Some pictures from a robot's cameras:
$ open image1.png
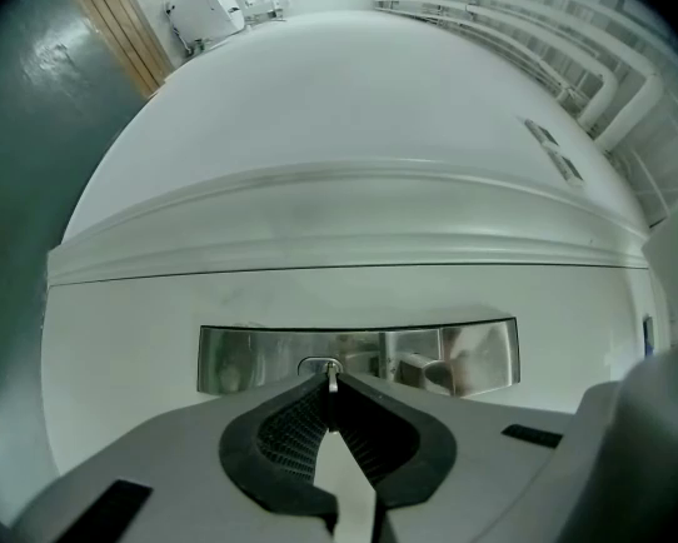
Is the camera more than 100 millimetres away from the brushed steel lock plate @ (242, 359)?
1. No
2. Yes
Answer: 2
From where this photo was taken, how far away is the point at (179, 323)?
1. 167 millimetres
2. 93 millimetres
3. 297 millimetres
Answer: 1
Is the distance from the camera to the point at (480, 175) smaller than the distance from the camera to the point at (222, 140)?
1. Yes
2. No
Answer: 1
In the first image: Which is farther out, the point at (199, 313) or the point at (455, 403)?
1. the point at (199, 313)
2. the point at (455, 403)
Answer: 1
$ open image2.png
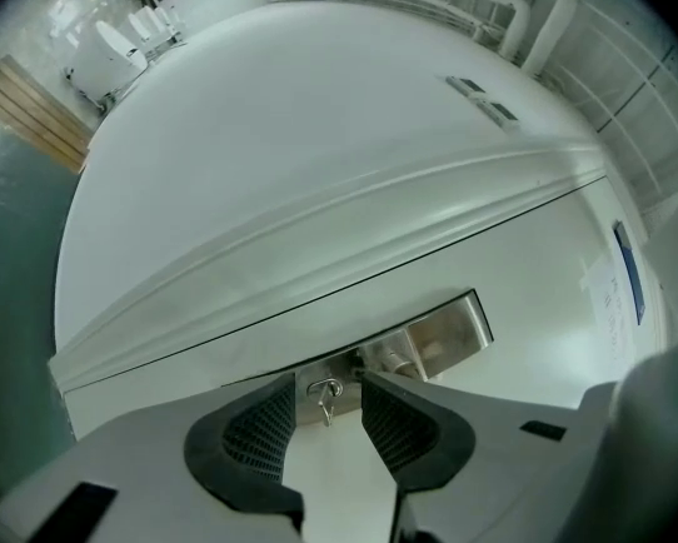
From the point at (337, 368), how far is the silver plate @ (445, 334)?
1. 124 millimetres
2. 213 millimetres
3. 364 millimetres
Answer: 1
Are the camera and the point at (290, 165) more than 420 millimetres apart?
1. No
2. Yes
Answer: 1
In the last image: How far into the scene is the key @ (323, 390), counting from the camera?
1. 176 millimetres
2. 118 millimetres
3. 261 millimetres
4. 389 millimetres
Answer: 1
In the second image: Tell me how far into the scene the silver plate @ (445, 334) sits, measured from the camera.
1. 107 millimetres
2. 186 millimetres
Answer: 2
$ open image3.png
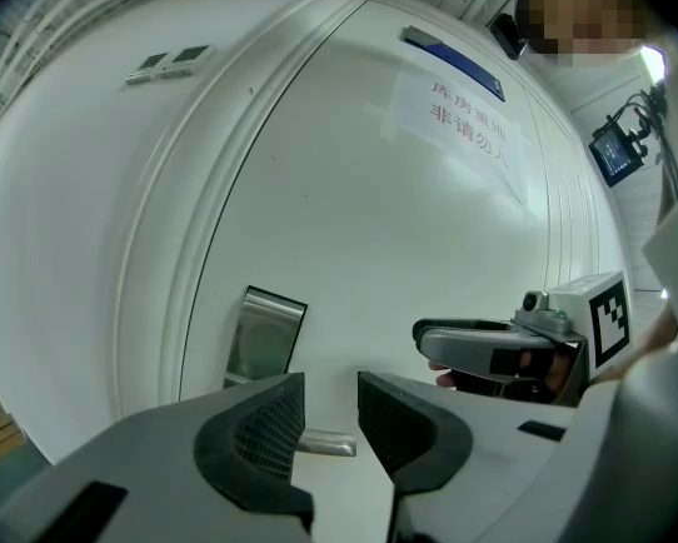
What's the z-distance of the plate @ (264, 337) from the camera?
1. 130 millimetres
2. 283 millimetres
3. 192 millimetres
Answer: 3
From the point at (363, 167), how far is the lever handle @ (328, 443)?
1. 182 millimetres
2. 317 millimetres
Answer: 2
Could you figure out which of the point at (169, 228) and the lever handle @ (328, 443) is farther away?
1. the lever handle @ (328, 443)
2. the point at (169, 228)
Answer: 2
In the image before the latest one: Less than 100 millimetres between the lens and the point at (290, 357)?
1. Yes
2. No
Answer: 2
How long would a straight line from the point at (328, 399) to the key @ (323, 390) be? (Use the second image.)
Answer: 12 millimetres
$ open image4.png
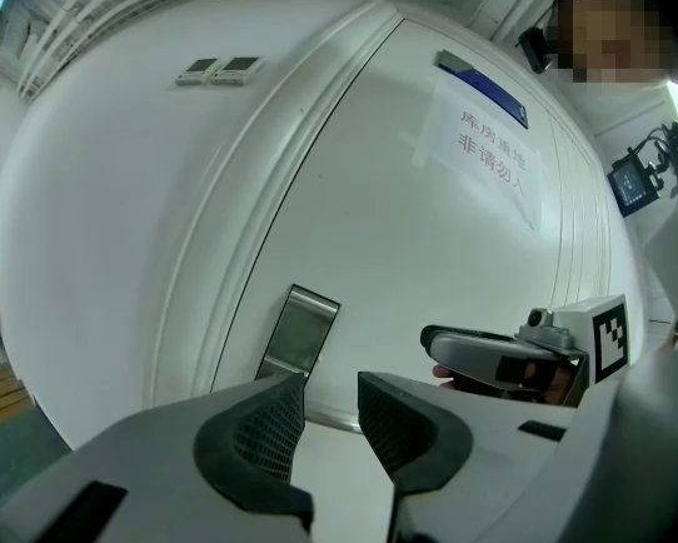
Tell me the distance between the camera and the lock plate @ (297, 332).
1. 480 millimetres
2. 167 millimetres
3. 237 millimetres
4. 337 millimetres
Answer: 3
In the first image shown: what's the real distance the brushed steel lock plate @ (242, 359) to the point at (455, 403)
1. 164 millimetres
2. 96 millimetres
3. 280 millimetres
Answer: 1
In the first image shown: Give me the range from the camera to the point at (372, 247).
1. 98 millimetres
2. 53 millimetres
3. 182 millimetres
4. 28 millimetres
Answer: 3
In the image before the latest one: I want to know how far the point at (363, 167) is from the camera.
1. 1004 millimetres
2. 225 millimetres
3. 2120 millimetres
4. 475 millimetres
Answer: 2
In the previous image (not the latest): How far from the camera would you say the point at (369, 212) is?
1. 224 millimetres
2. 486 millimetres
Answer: 1
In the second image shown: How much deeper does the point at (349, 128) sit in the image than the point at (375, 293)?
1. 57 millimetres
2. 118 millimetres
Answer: 1
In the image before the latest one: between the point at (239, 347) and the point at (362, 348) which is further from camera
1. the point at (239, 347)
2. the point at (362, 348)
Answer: 2
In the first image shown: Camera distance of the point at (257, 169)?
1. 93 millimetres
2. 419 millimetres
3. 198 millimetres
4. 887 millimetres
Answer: 3
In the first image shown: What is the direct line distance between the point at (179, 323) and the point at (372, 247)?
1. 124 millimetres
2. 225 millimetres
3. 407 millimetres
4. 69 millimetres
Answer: 2
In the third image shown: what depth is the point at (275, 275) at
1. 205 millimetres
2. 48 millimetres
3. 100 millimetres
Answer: 1
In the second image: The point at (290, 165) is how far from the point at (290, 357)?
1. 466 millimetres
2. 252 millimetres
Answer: 2
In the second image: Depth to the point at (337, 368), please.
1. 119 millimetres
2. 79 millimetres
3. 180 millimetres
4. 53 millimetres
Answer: 3
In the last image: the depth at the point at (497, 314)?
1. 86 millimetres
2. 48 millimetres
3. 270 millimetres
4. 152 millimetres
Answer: 3
